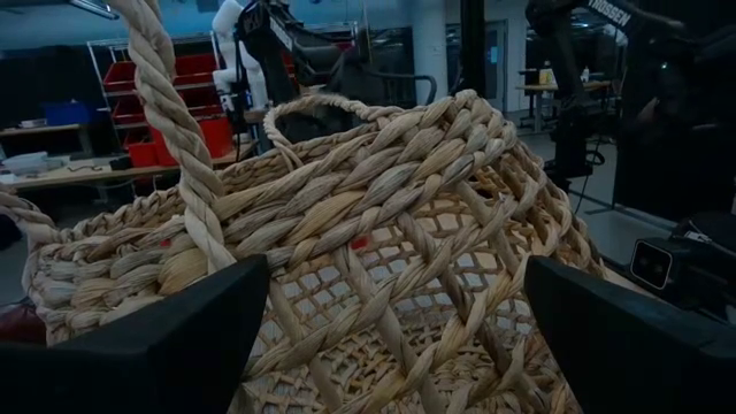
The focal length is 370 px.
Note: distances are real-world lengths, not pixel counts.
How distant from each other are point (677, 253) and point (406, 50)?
5265mm

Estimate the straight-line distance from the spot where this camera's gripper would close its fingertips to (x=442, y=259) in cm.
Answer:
1.3

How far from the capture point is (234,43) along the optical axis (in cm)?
219.8

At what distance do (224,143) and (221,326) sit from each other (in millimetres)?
2312

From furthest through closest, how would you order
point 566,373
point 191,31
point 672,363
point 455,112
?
1. point 191,31
2. point 455,112
3. point 566,373
4. point 672,363

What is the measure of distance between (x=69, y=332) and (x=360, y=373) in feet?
0.816

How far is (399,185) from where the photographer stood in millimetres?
115

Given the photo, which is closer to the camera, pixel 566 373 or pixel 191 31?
pixel 566 373

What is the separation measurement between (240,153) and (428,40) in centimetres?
388.7

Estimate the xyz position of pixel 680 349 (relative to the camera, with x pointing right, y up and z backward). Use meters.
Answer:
(0.051, -0.023, -0.061)

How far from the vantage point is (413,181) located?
0.386ft

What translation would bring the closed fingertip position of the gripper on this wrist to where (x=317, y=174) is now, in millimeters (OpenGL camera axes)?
(-27, 31, -8)

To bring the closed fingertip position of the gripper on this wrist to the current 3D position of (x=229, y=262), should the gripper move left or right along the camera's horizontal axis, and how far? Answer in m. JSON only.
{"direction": "left", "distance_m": 0.048}

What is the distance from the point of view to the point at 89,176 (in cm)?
208.6

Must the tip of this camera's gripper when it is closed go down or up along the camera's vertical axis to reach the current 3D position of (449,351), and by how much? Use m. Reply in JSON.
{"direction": "down", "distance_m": 0.021}

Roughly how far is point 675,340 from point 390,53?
5.494m

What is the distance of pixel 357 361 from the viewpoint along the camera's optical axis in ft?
1.130

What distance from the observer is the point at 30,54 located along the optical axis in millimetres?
4204

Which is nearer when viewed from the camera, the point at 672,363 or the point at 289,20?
the point at 672,363

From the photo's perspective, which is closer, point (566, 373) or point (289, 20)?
point (566, 373)

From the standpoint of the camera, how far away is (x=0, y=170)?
2.309 metres

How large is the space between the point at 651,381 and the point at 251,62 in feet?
8.059

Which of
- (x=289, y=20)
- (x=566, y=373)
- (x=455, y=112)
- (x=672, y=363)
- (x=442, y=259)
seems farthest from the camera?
(x=289, y=20)

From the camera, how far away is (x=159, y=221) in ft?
0.869

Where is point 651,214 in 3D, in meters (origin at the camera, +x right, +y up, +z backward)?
(1.823, -0.025, -2.392)

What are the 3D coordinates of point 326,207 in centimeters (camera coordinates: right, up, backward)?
(-1.3, 0.1, -11.2)

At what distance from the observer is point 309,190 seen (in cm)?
11.4
